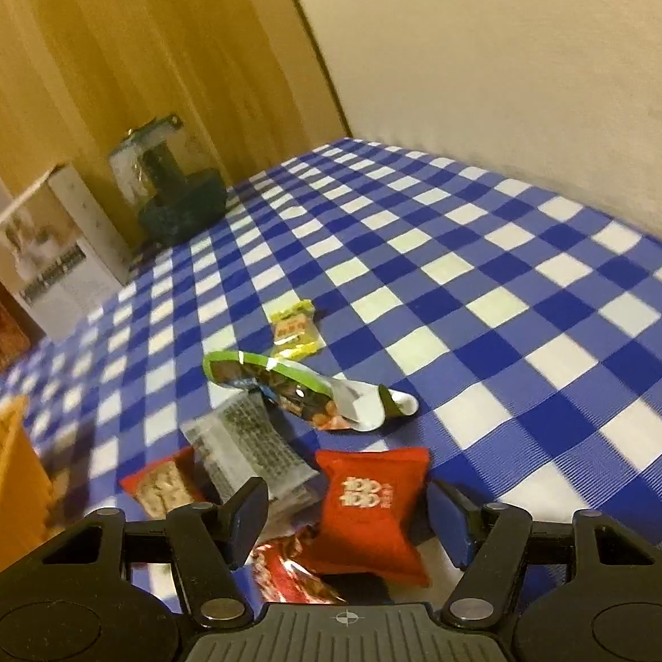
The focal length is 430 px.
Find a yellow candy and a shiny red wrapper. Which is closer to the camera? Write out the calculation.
Yellow candy: at (295, 331), depth ≈ 26.4 cm
Shiny red wrapper: at (291, 577), depth ≈ 14.5 cm
Compare the depths: 14.5 < 26.4
Closer: shiny red wrapper
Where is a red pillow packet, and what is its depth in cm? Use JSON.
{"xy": [371, 515], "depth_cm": 15.5}
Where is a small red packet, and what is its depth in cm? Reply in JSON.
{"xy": [160, 486], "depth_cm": 19.0}
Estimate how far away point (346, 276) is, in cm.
30.9
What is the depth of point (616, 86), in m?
0.178
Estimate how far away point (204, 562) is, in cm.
7.0
